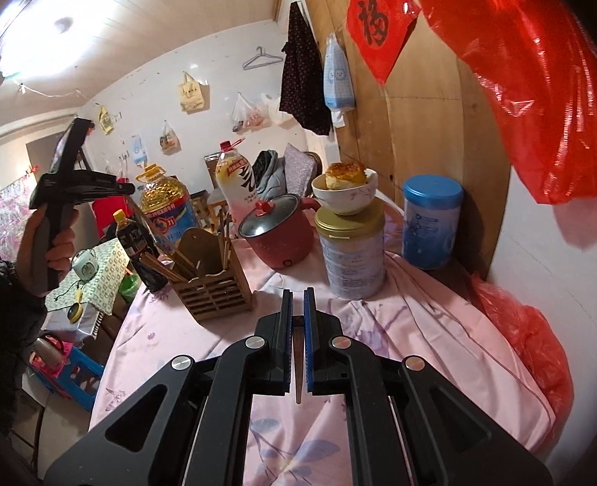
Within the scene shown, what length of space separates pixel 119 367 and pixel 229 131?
2.441 m

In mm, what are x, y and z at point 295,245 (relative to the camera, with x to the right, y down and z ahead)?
(-7, 6, 550)

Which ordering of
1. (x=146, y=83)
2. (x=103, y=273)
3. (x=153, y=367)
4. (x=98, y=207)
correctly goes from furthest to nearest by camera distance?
(x=98, y=207)
(x=146, y=83)
(x=103, y=273)
(x=153, y=367)

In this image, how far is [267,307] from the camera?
1.626 feet

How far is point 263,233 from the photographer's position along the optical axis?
1.667 ft

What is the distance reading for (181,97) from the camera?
1.859 metres

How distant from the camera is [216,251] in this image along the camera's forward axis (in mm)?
473

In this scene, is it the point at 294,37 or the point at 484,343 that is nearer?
the point at 484,343

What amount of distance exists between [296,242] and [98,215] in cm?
300.0

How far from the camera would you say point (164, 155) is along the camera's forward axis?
2274mm

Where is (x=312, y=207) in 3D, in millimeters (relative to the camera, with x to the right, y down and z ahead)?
(33, -84, 560)

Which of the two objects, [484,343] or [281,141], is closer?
[484,343]

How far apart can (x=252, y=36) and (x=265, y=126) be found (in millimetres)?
1068

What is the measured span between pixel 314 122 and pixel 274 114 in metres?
1.229

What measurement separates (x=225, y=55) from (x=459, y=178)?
8.367ft

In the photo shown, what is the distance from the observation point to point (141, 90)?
1803 millimetres

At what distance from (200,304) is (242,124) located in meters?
2.250

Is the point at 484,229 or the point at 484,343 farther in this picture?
the point at 484,229

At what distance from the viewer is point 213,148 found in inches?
92.67

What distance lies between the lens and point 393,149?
2.162 ft

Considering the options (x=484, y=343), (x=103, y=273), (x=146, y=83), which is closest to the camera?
(x=484, y=343)

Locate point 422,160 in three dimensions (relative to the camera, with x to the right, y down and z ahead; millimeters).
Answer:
(318, -209, 518)

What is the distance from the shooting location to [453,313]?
0.348 metres
